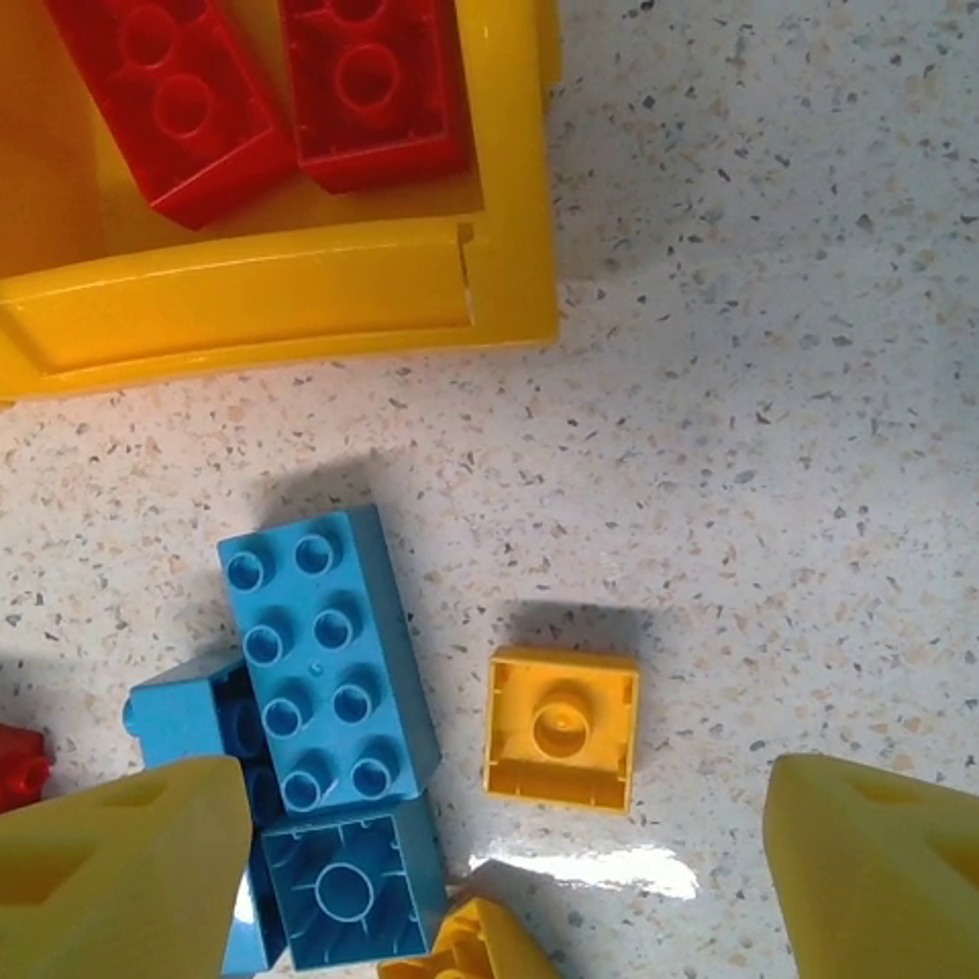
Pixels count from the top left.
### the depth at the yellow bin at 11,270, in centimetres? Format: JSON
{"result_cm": 15.8}

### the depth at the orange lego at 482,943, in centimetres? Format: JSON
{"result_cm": 18.1}

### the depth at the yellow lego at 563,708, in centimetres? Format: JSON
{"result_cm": 16.9}

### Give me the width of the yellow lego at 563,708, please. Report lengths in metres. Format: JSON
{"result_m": 0.031}

